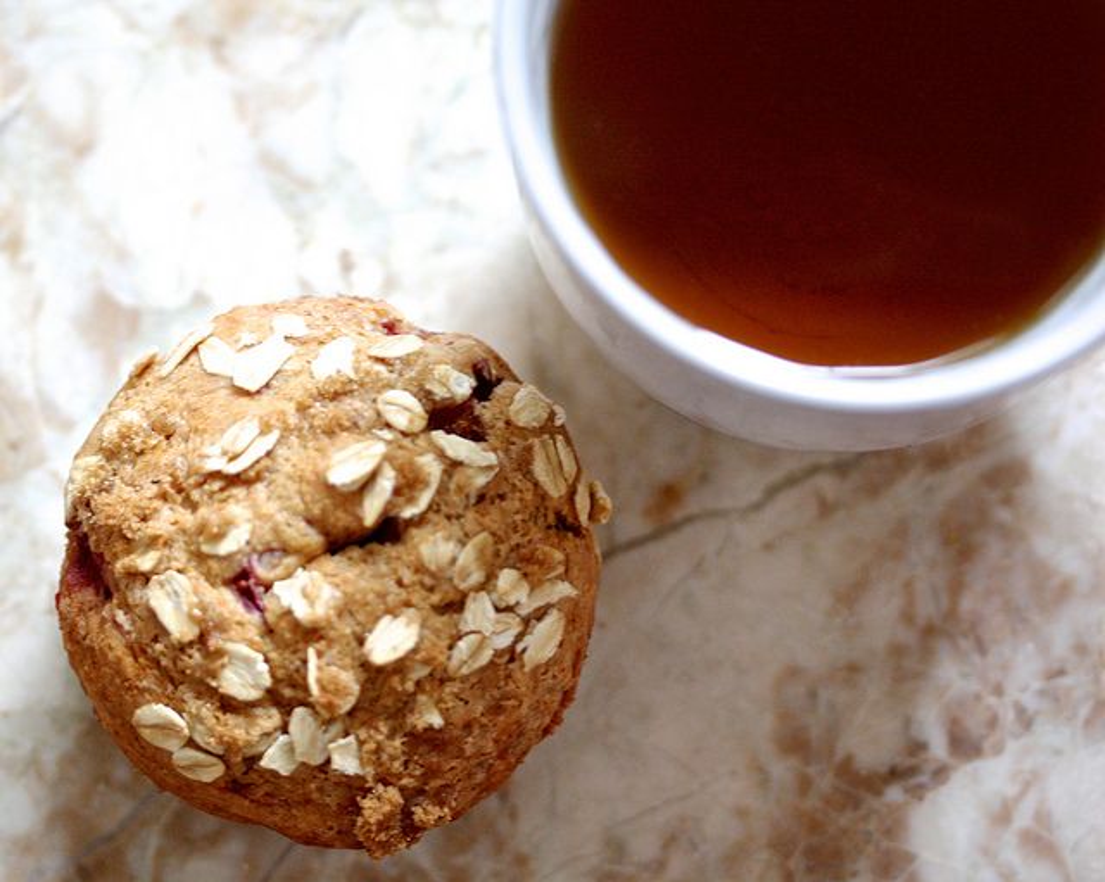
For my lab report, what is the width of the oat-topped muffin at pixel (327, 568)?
7.2 cm

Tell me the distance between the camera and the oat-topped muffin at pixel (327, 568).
30.6 cm

